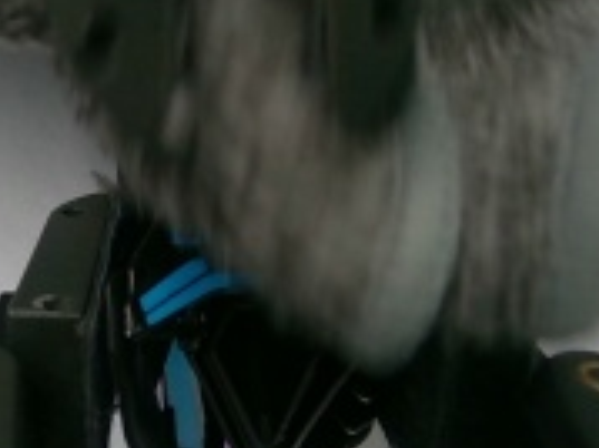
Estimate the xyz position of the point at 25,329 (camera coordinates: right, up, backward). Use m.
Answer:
(-0.026, -0.010, -0.066)

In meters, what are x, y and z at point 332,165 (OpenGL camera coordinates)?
(0.003, 0.005, -0.069)

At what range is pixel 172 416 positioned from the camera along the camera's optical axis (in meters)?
0.09

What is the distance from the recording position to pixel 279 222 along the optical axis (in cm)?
6.9

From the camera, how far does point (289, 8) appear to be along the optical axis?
0.06 metres

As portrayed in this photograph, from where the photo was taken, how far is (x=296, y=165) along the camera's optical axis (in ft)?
0.22

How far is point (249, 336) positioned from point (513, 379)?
2.7 cm

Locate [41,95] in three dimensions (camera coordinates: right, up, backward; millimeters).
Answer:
(-60, 30, -163)

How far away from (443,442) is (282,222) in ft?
0.08

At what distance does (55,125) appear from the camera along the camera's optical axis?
159 mm

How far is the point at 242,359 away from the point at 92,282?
19 millimetres

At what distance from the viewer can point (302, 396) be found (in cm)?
8.0

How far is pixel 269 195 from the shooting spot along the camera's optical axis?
0.226 feet

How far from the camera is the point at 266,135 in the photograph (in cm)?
6.7

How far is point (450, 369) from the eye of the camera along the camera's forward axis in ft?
0.23
